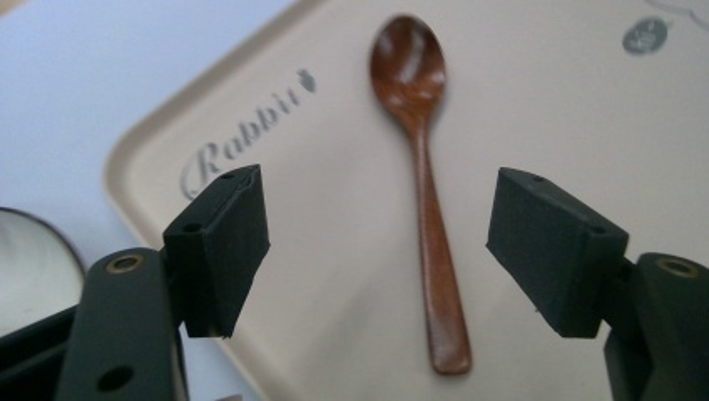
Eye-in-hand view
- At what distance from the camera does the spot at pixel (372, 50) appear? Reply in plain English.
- Estimated at 20.5 centimeters.
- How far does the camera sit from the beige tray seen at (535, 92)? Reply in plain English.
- The camera is 19.0 centimeters from the beige tray seen at (535, 92).
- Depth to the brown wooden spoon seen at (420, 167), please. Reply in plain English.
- Around 17.6 centimeters.
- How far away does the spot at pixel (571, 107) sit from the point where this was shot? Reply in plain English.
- 18.2 centimeters or so.
